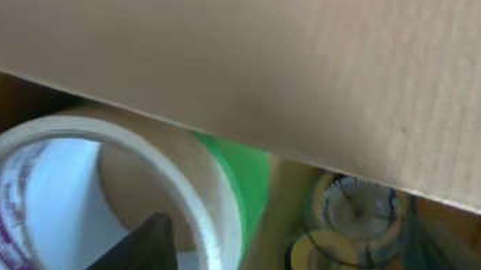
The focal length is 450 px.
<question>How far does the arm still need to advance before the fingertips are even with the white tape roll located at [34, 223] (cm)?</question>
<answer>6.2 cm</answer>
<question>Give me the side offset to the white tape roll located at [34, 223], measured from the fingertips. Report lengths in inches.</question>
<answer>left 4.0 in</answer>
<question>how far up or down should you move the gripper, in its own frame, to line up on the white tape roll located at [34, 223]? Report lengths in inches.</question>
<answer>down 2.2 in</answer>
